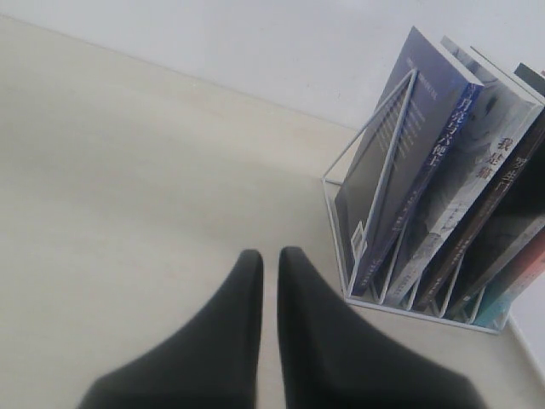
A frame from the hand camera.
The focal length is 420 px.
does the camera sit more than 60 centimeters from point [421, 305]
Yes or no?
no
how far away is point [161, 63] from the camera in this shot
66.6 centimeters
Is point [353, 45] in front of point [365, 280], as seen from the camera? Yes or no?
no
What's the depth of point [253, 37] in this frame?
63.3 centimeters
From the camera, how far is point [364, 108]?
69.0 centimeters
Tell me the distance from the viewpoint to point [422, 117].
34.5 centimeters
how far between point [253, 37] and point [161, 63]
15.3 centimeters
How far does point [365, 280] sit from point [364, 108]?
37.9 centimeters
